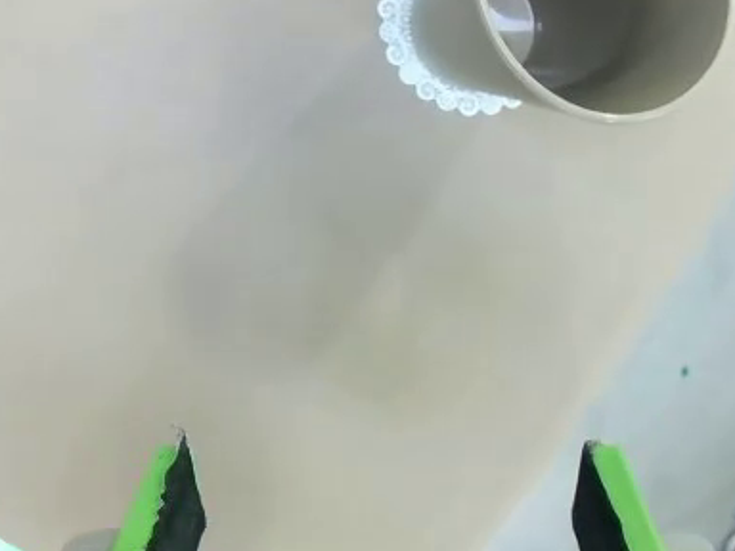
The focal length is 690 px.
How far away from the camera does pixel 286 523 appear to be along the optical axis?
38.9cm

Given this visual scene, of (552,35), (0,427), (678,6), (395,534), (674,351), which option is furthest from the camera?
(674,351)

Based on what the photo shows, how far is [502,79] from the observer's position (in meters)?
0.21

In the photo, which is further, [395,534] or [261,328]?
[395,534]

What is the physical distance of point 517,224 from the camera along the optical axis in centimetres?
35.9

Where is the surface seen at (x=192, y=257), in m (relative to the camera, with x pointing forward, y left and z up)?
(0.343, 0.089, 0.009)

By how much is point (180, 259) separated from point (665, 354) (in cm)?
123.4

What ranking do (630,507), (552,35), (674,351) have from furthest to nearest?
1. (674,351)
2. (552,35)
3. (630,507)

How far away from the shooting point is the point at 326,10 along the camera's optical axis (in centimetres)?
32.1

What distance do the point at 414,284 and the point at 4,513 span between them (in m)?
0.28

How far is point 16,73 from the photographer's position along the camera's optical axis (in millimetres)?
309

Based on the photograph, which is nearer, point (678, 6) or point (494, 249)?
point (678, 6)

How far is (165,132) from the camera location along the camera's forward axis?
326 mm

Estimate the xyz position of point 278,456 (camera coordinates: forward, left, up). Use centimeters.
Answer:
(37.7, 5.0, -10.1)

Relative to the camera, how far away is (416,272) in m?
0.36

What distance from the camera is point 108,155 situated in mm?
325

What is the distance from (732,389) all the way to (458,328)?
4.229ft

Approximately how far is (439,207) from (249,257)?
0.327 feet

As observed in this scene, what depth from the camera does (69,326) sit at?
0.34 meters

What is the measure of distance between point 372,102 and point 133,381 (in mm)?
193

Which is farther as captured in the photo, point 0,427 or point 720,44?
point 0,427

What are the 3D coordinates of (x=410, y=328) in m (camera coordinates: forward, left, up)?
(0.367, -0.023, -0.028)

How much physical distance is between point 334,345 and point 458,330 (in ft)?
0.22
